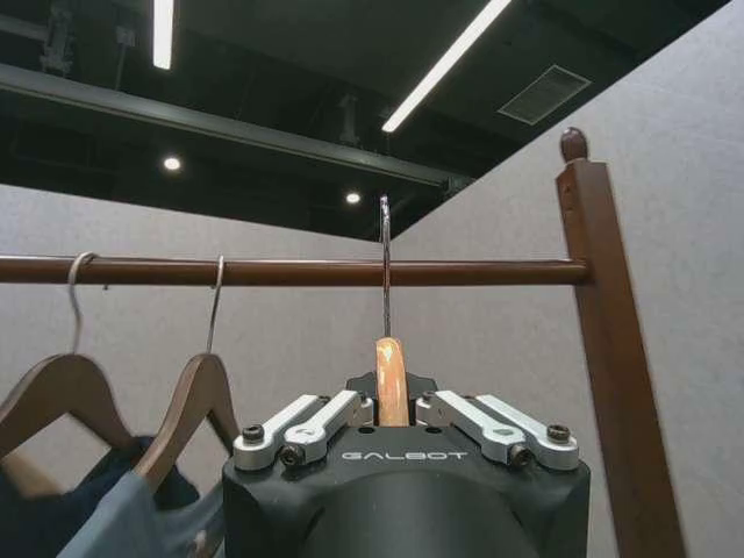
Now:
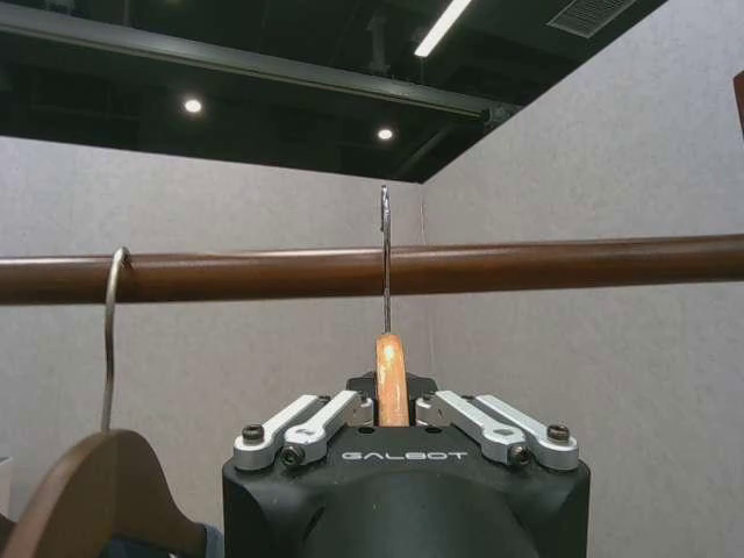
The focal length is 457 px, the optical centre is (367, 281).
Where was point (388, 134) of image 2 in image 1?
[356, 198]
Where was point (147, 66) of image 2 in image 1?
[130, 126]
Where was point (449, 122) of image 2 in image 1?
[412, 190]
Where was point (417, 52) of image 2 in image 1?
[384, 128]
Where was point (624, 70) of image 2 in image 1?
[549, 156]
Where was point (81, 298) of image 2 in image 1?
[194, 278]
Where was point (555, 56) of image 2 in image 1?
[506, 137]
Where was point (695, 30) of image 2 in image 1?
[597, 132]
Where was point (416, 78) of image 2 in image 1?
[383, 150]
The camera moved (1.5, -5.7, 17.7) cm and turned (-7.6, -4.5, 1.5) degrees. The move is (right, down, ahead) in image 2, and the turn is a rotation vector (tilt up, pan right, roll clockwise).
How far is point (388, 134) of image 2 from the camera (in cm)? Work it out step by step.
In image 1: (356, 198)
Lens distortion: small
Corrected for the turn = (356, 198) rotated by (7.6, 4.5, -1.5) degrees = (389, 133)
Parallax in x = 389 − 388 = 1 px, too small to triangulate
Estimated depth ≈ 504.4 cm
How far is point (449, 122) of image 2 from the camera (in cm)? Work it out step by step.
In image 1: (412, 190)
Lens distortion: small
Corrected for the turn = (412, 190) rotated by (7.6, 4.5, -1.5) degrees = (448, 122)
Parallax in x = 448 − 449 = -1 px, too small to triangulate
Estimated depth ≈ 465.5 cm
